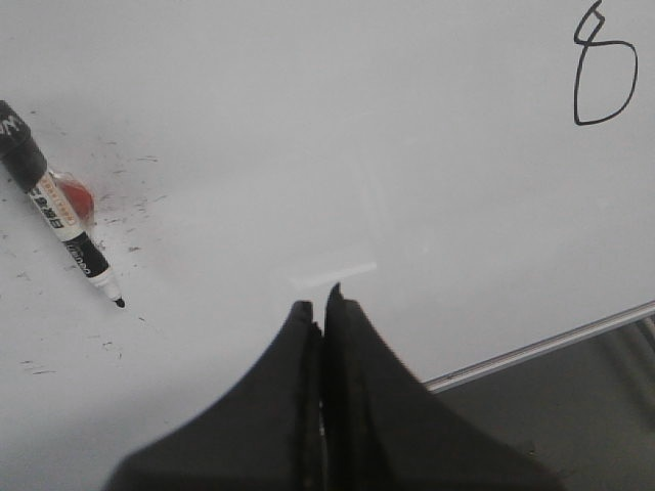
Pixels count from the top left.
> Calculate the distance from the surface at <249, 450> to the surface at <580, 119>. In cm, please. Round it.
41
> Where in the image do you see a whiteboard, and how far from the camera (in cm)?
<308, 123>, 33 centimetres
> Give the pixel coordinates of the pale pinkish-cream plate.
not in this picture
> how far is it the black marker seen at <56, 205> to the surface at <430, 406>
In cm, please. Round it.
27
